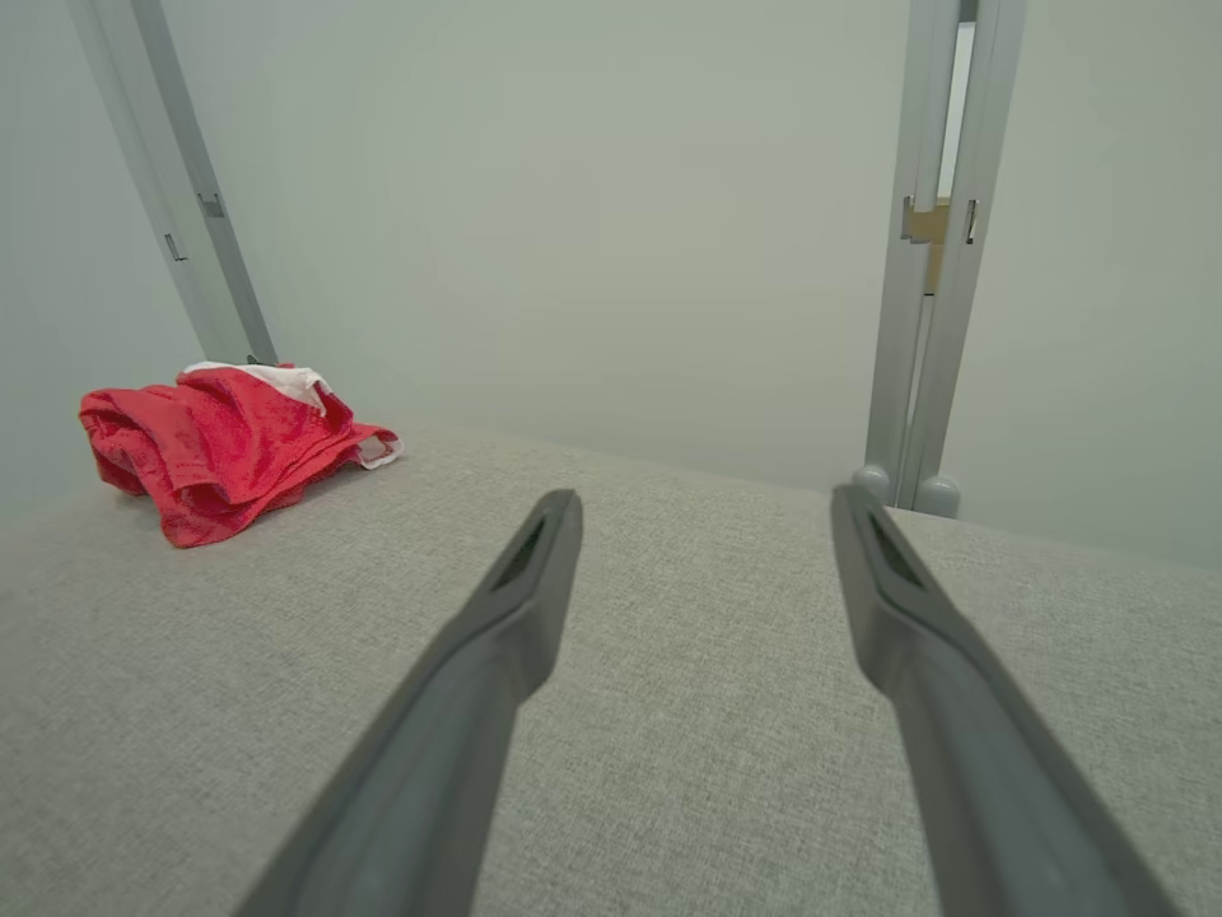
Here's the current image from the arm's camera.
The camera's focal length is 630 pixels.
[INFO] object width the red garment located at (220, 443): 16 cm
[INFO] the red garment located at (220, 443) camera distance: 37 cm
